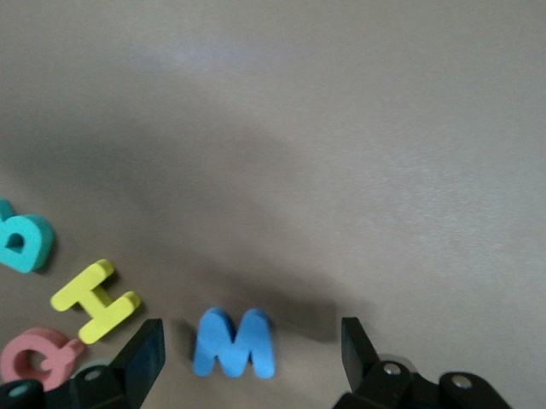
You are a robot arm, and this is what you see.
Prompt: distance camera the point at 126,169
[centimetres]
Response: approximately 15.6 centimetres

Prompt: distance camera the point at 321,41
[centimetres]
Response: approximately 14.7 centimetres

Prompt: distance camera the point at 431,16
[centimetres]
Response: approximately 14.3 centimetres

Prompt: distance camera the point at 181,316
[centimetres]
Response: approximately 16.2 centimetres

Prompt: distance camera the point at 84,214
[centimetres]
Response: approximately 15.9 centimetres

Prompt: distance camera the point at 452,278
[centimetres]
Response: approximately 15.4 centimetres

